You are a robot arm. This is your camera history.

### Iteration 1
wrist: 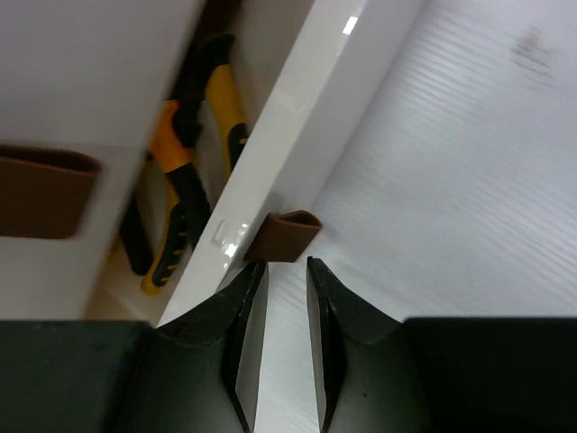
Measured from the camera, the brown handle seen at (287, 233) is 12.9 cm away.

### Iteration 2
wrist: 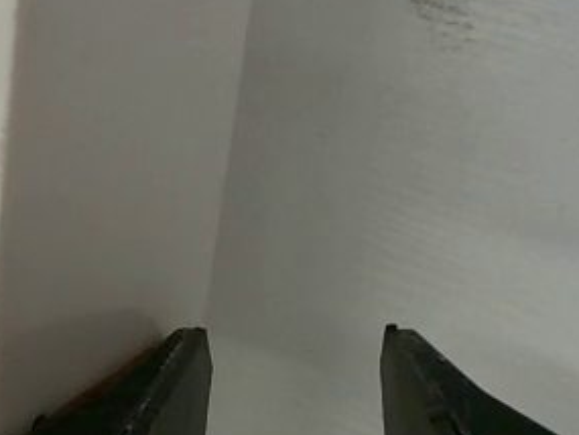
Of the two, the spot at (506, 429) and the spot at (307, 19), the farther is the spot at (307, 19).
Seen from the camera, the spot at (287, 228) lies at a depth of 23.1 cm.
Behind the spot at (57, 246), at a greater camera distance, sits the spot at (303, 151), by 11.6 cm.
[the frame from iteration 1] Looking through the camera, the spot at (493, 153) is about 15.0 cm away.
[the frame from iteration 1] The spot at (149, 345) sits 4.1 cm from the camera.
